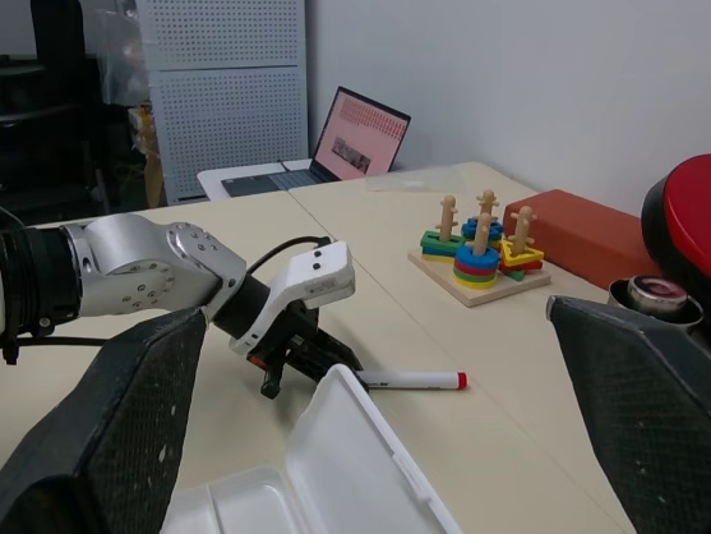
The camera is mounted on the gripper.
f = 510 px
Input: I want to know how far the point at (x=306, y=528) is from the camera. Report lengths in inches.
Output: 12.4 in.
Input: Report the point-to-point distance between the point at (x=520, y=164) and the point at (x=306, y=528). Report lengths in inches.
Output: 30.4 in.
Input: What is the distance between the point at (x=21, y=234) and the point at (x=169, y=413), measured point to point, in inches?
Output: 10.5 in.
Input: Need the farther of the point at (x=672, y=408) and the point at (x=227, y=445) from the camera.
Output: The point at (x=227, y=445).
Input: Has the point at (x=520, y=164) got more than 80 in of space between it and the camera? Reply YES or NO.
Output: NO.
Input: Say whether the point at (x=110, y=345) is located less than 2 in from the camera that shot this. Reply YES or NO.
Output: NO.
